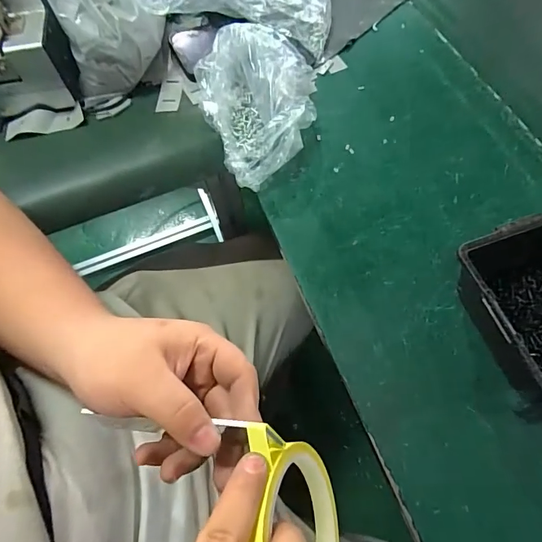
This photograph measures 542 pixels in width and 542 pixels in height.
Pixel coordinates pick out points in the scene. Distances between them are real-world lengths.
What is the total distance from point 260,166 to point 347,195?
0.294ft

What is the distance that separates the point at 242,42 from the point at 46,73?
0.668ft

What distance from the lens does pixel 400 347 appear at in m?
0.341

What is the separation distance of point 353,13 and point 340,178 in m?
0.248

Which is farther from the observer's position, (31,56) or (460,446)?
(31,56)

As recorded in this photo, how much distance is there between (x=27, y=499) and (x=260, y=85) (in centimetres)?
40.2

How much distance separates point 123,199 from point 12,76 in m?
0.166

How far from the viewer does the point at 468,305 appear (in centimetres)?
34.9

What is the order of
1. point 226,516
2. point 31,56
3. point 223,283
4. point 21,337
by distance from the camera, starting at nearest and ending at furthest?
point 226,516
point 21,337
point 31,56
point 223,283

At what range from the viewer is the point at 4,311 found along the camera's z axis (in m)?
0.265

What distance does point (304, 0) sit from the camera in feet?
1.687

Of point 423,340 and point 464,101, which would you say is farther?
point 464,101

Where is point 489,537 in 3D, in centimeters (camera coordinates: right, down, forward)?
(14.6, 17.8, 27.8)

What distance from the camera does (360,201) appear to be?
0.407 meters

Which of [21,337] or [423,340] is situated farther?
[423,340]

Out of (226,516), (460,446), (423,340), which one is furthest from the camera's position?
(423,340)

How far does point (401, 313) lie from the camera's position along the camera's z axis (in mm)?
354

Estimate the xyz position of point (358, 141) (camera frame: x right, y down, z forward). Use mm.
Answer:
(92, -136, 437)

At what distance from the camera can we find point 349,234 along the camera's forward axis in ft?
1.281

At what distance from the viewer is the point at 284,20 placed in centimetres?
47.8

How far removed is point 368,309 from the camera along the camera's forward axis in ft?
1.166

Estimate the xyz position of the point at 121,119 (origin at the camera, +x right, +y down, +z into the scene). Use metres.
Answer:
(-0.165, -0.167, 0.459)

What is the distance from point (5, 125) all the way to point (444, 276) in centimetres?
48.6
